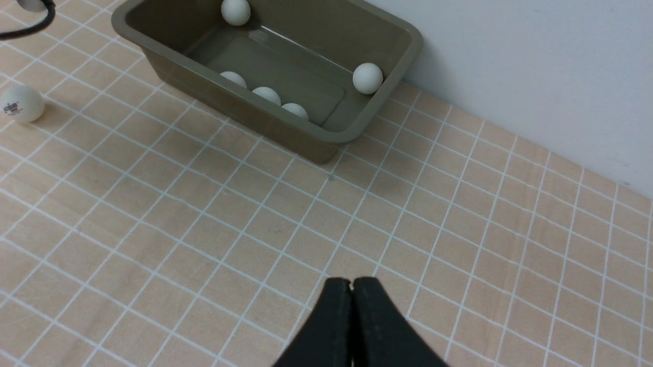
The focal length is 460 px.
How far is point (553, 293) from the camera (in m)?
0.51
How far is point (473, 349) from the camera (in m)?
0.46
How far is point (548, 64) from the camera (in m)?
0.54
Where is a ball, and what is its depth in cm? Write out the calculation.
Position in the image: (368, 74)
Edges: (367, 62), (367, 94)
Size in the image = 94 - 62 = 32 px
Physical size ≈ 3.9 cm
Depth = focal length * physical size / size in the image = 460 * 3.9 / 32 = 56.1 cm
